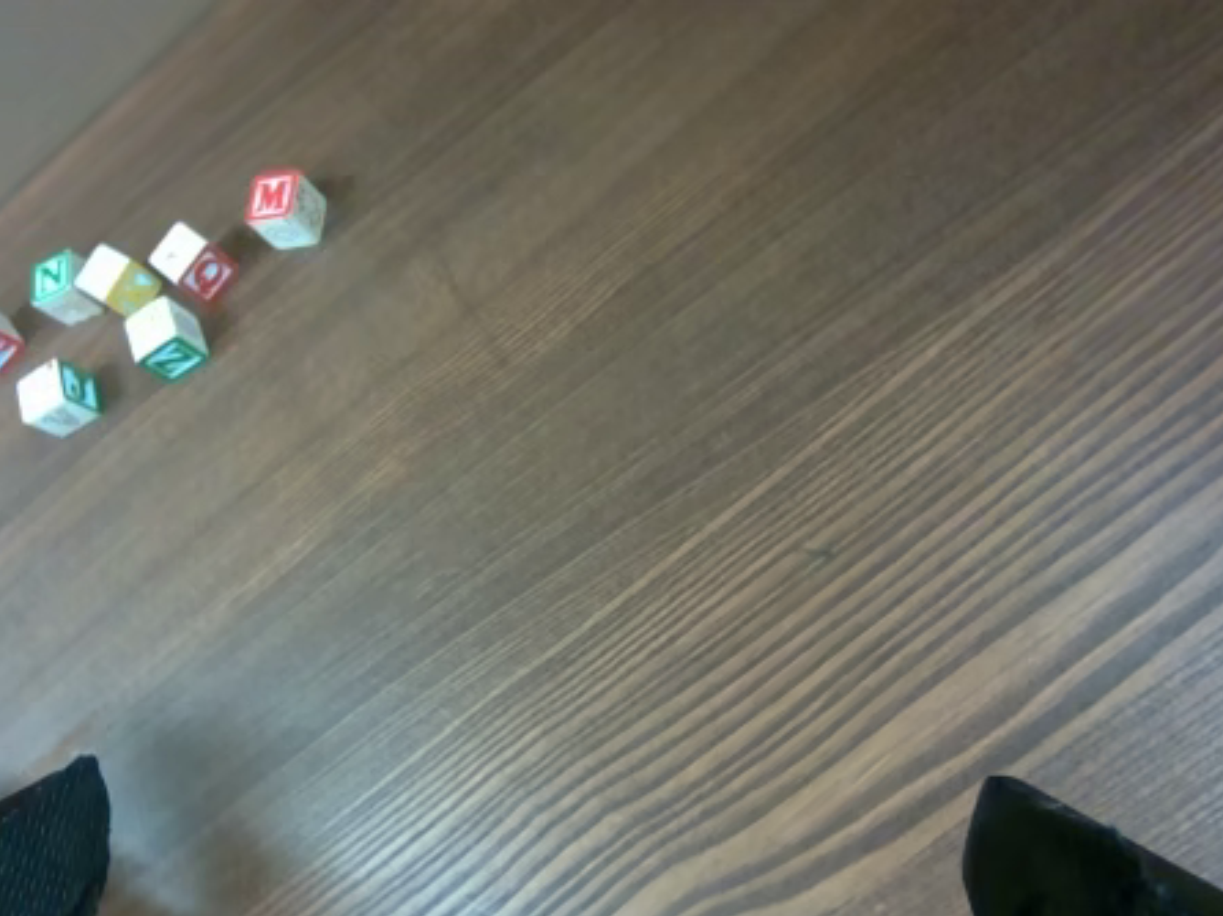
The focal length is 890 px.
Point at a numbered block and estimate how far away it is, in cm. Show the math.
Pixel: (286, 204)
Edges: (285, 171), (285, 248)
Span in pixels = 248 − 171 = 77 px
Physical span ≈ 4.1 cm
Distance from the camera = focal length × physical span / span in pixels = 890 × 4.1 / 77 = 47.4 cm
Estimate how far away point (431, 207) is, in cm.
48.8
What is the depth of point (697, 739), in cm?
36.4
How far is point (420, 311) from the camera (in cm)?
47.0
